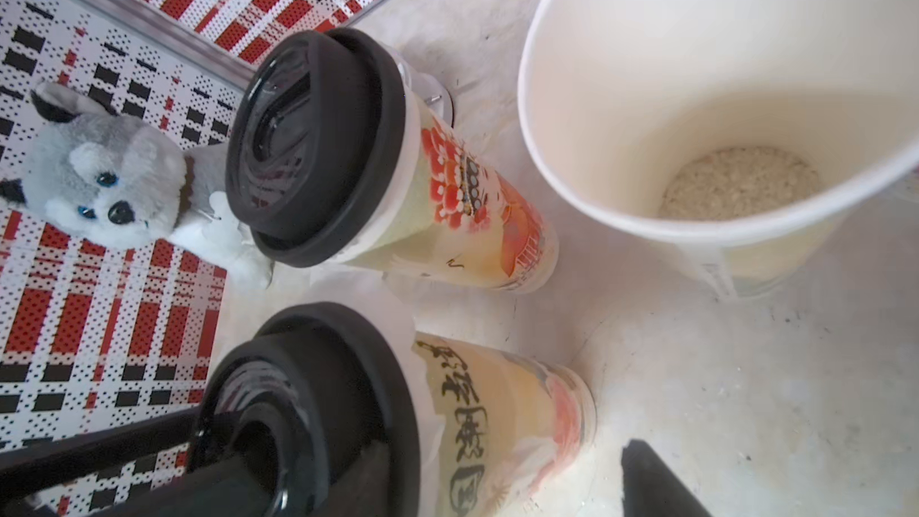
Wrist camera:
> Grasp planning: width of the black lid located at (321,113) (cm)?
5.9 cm
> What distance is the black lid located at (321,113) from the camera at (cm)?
11.4 cm
